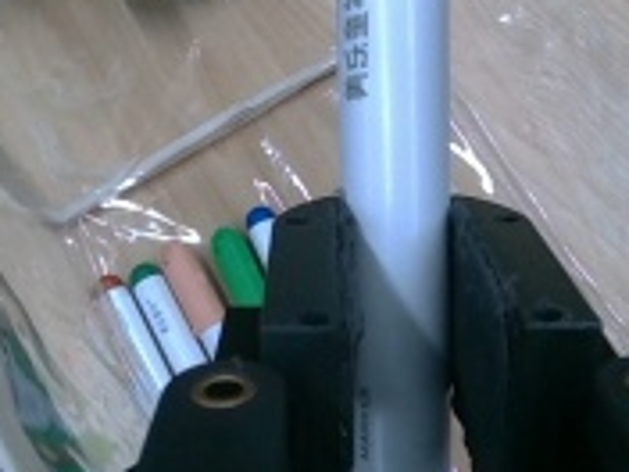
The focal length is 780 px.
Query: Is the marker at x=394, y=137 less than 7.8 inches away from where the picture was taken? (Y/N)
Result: Y.
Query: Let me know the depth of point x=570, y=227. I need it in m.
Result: 0.360 meters.
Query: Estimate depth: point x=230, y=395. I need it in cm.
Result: 7.1 centimeters.
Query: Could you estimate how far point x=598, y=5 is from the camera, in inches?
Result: 15.7 inches.
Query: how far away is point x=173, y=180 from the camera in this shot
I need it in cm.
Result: 38.2 centimeters.
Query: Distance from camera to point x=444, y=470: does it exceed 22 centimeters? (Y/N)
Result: N.
